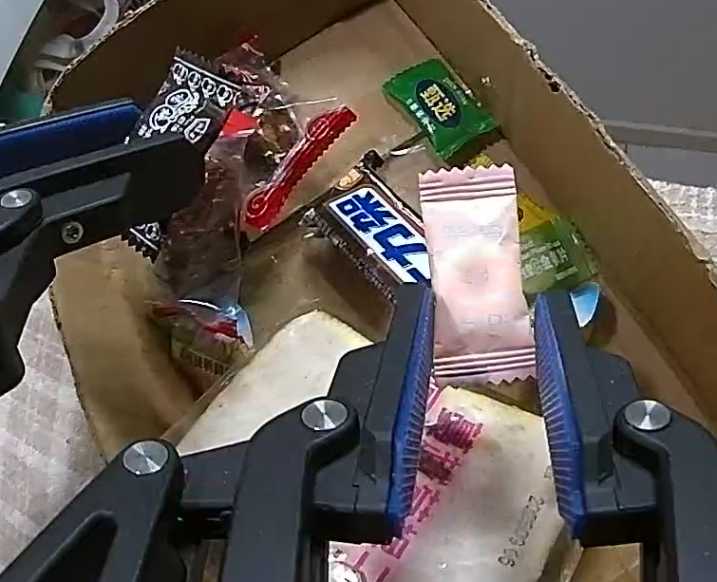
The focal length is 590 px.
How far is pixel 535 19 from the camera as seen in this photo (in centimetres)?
62.9

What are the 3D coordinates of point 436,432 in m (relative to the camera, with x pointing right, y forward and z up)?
(0.020, 0.157, -0.039)

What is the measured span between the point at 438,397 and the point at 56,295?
0.423 feet

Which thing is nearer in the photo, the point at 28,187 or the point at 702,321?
the point at 28,187

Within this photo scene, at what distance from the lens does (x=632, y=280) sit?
0.17 metres

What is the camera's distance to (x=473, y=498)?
142 mm

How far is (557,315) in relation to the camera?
0.347ft

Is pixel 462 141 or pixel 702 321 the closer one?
pixel 702 321

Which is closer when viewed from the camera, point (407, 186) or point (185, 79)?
point (185, 79)

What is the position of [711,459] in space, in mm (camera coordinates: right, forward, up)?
(45, 66, -25)

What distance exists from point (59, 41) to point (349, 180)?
0.69 metres

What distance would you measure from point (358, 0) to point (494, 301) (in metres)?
0.18

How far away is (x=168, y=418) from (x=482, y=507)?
113 mm

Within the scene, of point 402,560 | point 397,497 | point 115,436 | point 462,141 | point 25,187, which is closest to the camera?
point 397,497

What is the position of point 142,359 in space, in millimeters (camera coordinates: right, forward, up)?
(-79, 205, -28)

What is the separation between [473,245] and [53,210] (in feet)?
0.29

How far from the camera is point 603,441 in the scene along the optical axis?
76 mm

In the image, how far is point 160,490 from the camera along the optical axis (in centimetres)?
7.2

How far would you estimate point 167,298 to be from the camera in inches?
8.09

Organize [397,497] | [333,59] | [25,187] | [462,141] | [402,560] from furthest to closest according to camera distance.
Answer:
[333,59] > [462,141] > [402,560] > [25,187] > [397,497]

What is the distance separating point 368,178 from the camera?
0.20 metres

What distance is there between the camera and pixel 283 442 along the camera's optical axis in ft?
0.26

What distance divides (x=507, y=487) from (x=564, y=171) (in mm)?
98
